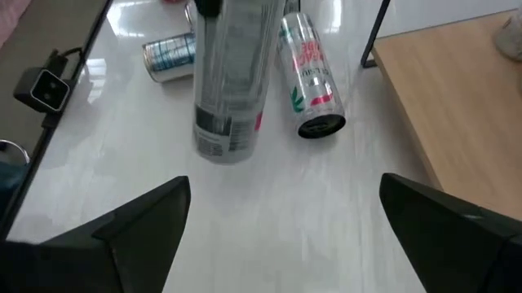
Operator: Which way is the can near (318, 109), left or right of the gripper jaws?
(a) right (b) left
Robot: (a) right
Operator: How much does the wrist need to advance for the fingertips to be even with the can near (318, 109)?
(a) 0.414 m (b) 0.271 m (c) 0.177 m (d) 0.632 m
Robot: (c) 0.177 m
